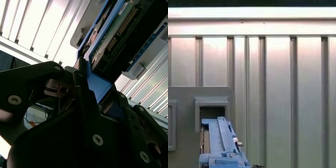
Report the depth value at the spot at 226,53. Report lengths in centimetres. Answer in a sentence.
In this image, the depth of the spot at 226,53 is roughly 36.1 centimeters.
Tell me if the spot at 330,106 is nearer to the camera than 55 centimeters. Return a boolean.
True
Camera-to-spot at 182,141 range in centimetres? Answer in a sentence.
The z-distance from the camera to the spot at 182,141 is 34.8 centimeters.
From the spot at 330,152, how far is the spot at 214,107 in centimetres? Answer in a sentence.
The vector from the spot at 330,152 to the spot at 214,107 has a length of 16.2 centimeters.
